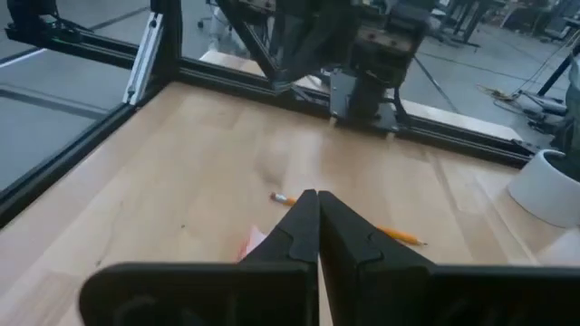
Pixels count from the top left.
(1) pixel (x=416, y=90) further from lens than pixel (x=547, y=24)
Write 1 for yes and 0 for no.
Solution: 0
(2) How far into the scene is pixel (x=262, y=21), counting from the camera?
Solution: Approx. 0.30 m
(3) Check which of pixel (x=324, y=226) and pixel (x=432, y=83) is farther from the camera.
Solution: Pixel (x=432, y=83)
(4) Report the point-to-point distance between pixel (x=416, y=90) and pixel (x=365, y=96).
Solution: Approx. 2.96 m
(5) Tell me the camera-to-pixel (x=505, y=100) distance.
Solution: Approx. 3.43 m
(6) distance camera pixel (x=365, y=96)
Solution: Approx. 0.51 m
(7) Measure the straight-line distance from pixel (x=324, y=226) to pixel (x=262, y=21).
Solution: Approx. 0.27 m
